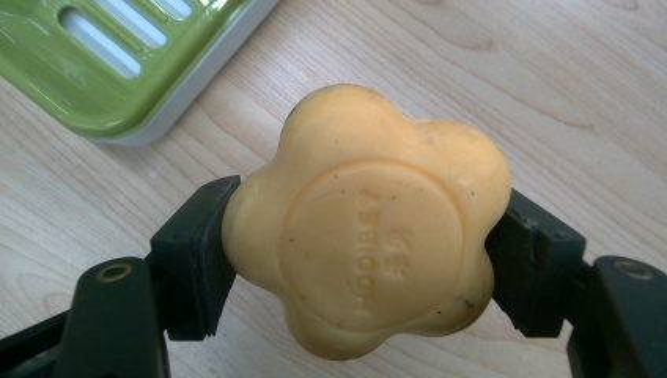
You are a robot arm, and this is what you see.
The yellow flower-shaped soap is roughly 60 mm across.
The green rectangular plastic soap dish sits 148 mm from the camera.
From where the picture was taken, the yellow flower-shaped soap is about 63 mm away.
